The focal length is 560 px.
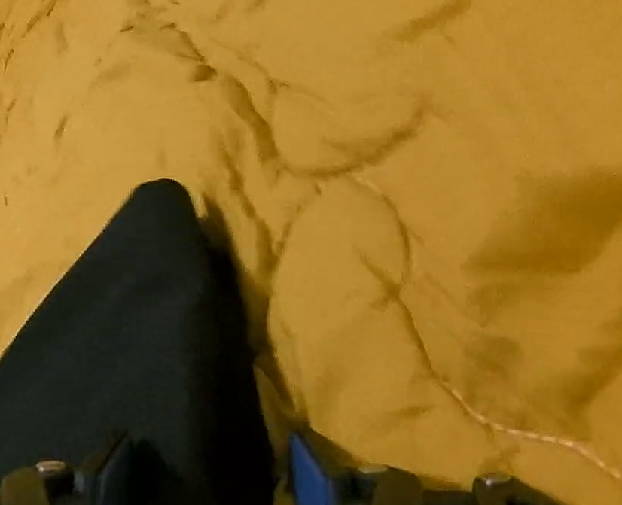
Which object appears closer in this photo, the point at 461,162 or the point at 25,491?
the point at 25,491

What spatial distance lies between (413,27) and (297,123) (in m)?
0.057

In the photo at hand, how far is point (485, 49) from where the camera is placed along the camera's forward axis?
15.8 centimetres

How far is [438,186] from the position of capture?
15.2 centimetres

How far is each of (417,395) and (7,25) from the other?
1247mm

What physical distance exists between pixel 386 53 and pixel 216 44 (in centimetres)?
13.5

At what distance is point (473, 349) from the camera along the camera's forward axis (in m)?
0.124

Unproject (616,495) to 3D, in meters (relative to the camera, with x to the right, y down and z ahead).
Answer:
(0.059, 0.042, 0.086)

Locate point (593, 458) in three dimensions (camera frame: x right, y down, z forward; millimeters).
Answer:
(56, 37, 93)

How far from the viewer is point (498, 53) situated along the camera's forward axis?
154mm

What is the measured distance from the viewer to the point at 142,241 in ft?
0.604

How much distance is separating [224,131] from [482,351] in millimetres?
159

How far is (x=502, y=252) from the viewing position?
5.11 inches

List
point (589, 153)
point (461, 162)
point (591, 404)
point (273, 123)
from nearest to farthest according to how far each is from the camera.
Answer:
point (591, 404)
point (589, 153)
point (461, 162)
point (273, 123)

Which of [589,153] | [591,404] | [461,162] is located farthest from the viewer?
[461,162]

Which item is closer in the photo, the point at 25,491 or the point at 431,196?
the point at 25,491

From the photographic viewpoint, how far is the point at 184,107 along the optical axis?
28.0cm

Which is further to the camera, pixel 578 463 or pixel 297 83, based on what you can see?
pixel 297 83

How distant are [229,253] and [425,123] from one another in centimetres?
7.7

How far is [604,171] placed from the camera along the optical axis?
0.377ft

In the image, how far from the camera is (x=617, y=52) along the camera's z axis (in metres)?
0.122

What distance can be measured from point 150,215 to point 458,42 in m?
0.120

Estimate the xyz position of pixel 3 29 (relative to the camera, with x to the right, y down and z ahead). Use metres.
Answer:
(-0.654, -0.517, 1.033)
